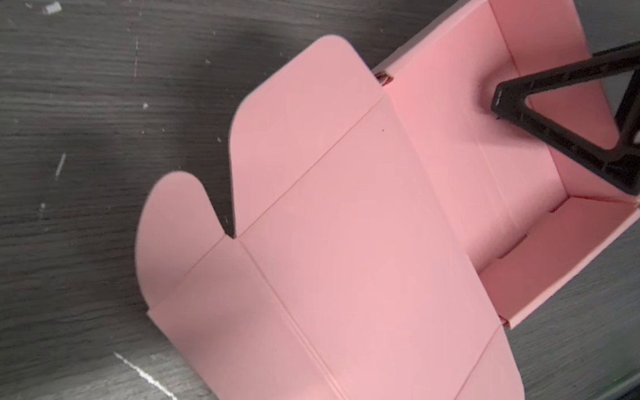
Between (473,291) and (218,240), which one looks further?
(473,291)

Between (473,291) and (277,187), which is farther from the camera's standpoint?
(473,291)

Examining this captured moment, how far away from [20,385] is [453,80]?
0.273 meters

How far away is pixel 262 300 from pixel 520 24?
241 millimetres

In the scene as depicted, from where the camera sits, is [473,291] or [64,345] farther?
[473,291]

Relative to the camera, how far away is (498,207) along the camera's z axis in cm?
28.9

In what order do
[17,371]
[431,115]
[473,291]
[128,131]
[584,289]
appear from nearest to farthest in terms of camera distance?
[17,371], [128,131], [473,291], [431,115], [584,289]

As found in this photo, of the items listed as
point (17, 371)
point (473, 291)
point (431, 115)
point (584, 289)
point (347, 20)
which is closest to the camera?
point (17, 371)

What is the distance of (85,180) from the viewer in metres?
0.140

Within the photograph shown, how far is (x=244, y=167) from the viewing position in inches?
5.01

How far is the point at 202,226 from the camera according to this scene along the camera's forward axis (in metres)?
0.116

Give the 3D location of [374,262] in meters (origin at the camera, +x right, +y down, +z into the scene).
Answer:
(0.021, 0.025, 0.164)

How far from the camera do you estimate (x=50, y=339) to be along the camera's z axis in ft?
0.413

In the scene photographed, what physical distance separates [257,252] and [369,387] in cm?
7.4

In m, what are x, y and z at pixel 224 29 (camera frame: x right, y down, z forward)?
(-0.047, -0.076, 0.185)

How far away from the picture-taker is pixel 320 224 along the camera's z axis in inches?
5.78

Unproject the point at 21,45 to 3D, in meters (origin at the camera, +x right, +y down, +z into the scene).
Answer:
(-0.113, -0.056, 0.131)

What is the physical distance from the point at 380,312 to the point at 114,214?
0.118 metres

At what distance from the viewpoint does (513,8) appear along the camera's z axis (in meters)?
0.273

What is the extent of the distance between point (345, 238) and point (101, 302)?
0.335 feet

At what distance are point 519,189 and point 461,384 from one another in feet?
0.510

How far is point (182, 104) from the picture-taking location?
0.554ft

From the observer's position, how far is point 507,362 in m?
0.219
